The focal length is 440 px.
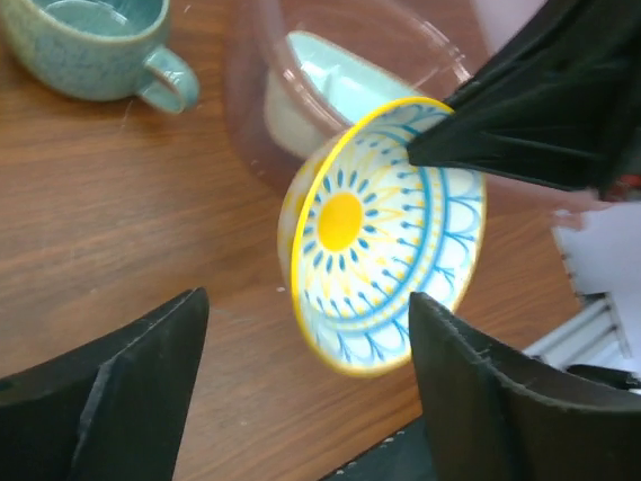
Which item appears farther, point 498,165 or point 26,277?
point 26,277

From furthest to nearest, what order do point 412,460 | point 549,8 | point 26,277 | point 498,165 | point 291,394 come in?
point 412,460, point 291,394, point 26,277, point 498,165, point 549,8

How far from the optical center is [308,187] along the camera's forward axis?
164 millimetres

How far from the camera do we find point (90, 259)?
31.9cm

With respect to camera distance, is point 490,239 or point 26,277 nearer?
point 26,277

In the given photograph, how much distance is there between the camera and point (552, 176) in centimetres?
19.3

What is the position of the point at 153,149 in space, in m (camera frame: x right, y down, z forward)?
(-0.135, -0.074, 0.358)

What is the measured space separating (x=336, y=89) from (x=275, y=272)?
7.87 inches

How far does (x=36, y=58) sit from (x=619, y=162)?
334mm

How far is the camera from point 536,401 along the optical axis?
0.06 meters

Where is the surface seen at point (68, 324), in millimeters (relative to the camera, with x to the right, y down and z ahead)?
(-173, 58, 304)

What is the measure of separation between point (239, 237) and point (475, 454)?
1.029 ft

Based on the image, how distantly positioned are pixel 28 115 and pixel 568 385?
370 mm

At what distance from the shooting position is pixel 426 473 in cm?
41.7

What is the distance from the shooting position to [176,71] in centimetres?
30.5

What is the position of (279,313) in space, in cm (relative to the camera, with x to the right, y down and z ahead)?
(-3.5, 6.3, 38.2)

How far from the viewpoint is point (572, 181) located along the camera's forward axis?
7.49 inches

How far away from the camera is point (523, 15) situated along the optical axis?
0.64 m

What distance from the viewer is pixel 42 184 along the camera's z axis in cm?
31.3

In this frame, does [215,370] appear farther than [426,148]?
Yes

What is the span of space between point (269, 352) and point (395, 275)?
0.18 meters

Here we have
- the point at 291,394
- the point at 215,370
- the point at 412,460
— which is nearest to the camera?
the point at 215,370

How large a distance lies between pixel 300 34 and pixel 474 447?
0.42 metres
